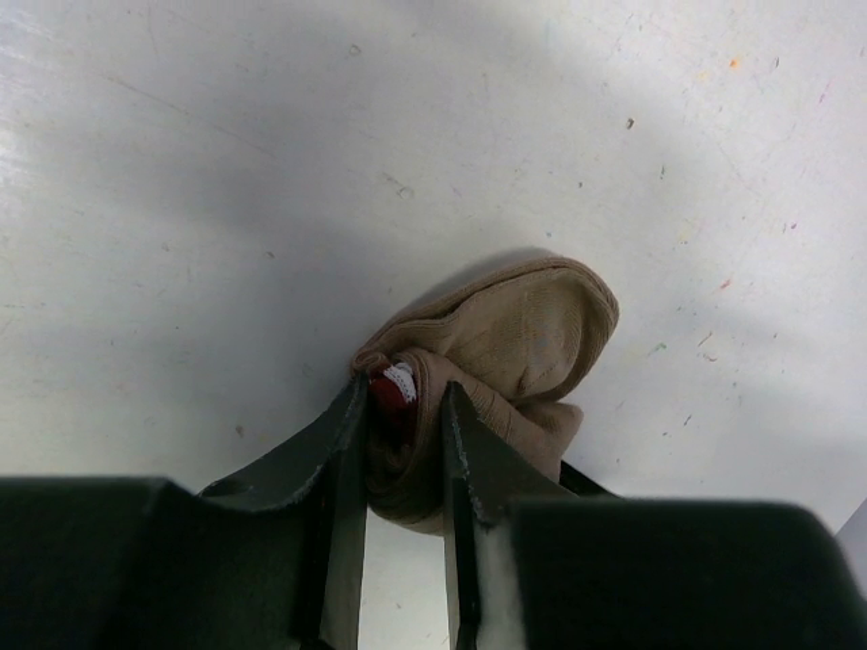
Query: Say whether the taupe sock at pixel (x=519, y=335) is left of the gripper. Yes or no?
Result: No.
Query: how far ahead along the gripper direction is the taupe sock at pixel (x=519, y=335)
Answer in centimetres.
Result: 2.2 cm along the approach axis.
